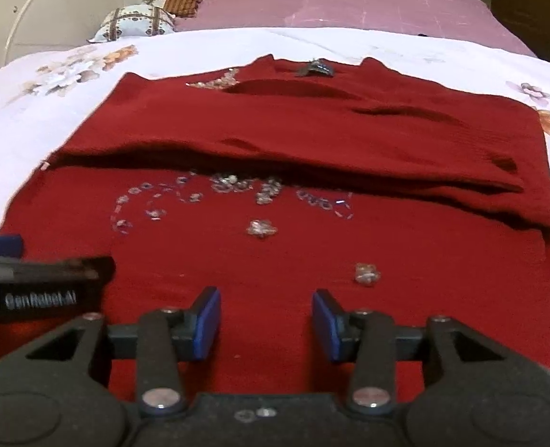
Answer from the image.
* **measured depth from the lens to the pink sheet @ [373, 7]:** 48.9 inches
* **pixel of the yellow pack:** no yellow pack in this image
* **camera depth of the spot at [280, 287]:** 7.3 inches
